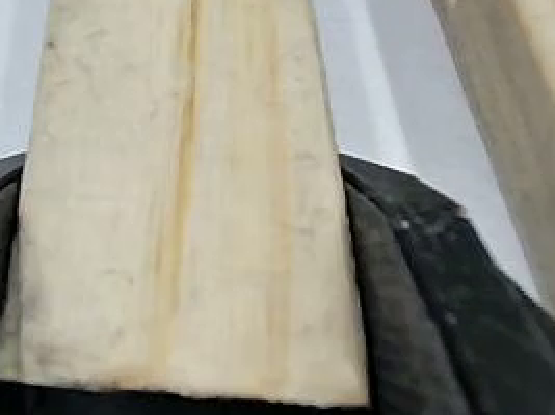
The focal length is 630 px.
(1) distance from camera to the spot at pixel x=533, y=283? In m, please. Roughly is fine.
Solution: Approximately 0.10m.
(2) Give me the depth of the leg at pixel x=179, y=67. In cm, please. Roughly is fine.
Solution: Approximately 9cm.
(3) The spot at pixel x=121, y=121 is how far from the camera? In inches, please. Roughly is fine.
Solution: Approximately 3in.
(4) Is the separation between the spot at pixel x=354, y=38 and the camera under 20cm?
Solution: Yes.
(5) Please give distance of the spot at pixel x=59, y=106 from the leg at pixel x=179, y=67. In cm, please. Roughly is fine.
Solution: Approximately 2cm.
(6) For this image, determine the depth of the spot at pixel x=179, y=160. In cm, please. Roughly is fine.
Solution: Approximately 8cm.
